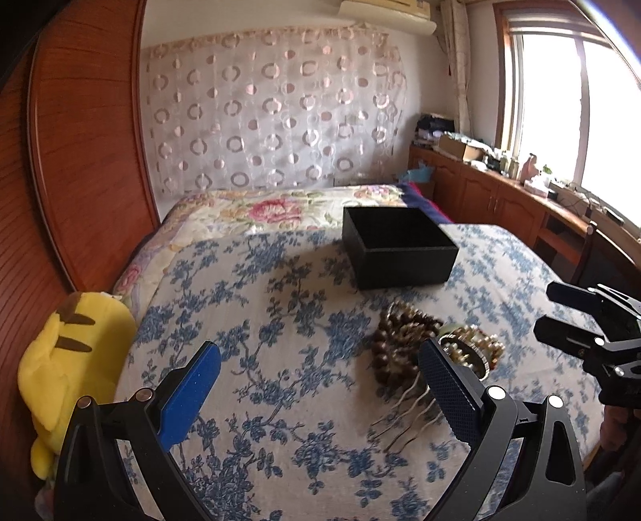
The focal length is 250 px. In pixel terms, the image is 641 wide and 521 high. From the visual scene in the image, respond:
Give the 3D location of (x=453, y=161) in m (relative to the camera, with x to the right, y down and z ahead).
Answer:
(1.029, -0.857, 1.559)

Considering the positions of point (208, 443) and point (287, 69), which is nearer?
point (208, 443)

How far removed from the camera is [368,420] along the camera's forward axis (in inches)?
6.71

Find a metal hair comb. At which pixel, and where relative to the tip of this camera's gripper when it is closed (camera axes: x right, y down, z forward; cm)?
(409, 409), offset (7.5, 8.0, 4.4)

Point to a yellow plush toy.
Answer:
(76,361)

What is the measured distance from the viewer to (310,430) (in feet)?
0.539

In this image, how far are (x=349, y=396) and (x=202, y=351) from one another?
0.139 metres

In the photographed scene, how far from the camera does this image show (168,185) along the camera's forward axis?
5.984 ft

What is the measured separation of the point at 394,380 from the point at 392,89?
7.780 ft

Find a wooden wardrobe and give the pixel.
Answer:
[80, 140]

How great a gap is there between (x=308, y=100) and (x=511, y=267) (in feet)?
6.592

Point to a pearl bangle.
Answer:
(473, 349)

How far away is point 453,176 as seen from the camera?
5.266 feet

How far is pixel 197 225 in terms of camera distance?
100.8 centimetres

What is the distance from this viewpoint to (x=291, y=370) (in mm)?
209

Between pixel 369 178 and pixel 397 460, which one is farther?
pixel 369 178

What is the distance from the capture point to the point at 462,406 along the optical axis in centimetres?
6.6

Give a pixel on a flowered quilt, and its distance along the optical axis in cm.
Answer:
(273, 213), 118.9 cm

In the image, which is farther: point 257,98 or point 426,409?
point 257,98

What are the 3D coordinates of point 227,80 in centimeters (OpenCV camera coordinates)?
(-74.6, -155.4, 143.3)

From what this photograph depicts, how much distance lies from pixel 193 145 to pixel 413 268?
84.22 inches

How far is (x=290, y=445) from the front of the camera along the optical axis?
0.504ft
